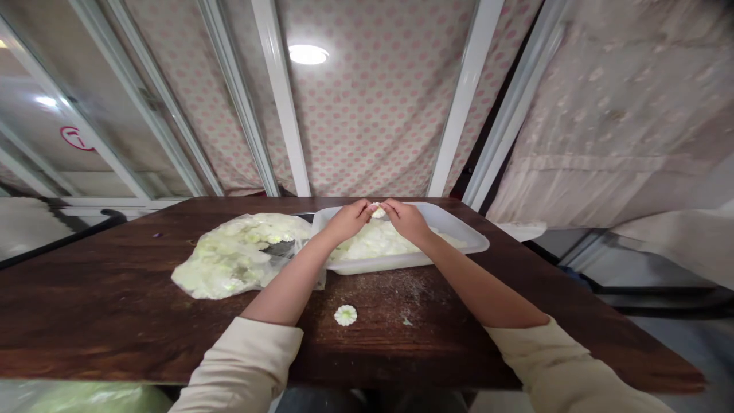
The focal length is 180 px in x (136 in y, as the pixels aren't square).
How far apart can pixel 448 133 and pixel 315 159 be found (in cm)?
55.3

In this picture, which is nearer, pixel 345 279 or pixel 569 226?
pixel 345 279

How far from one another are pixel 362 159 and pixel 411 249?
0.581m

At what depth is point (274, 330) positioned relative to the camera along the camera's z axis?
0.207 metres

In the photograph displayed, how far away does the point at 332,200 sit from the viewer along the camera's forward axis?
958 millimetres

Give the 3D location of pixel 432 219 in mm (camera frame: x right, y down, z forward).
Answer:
(206, 47, 509)

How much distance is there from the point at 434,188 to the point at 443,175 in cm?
8.3

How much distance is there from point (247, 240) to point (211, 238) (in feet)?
0.238

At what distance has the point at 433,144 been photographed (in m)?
0.739

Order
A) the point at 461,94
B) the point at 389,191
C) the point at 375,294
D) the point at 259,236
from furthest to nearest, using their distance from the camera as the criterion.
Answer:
the point at 389,191 → the point at 461,94 → the point at 259,236 → the point at 375,294

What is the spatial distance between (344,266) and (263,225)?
0.304 meters

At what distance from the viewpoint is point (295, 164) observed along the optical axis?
72.8 cm

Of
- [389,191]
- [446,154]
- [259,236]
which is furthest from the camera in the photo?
[389,191]

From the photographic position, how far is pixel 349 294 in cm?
32.9

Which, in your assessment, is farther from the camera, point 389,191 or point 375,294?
point 389,191

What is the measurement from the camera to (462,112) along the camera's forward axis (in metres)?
0.630

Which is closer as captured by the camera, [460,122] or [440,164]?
[460,122]

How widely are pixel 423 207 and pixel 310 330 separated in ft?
1.458

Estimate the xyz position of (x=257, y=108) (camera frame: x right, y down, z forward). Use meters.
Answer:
(-0.387, -0.494, 0.680)

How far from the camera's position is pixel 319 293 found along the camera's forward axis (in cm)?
33.0

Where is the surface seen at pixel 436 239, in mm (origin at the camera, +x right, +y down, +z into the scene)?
(125, 71, 293)

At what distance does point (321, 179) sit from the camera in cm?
84.2

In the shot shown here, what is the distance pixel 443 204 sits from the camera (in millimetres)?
817
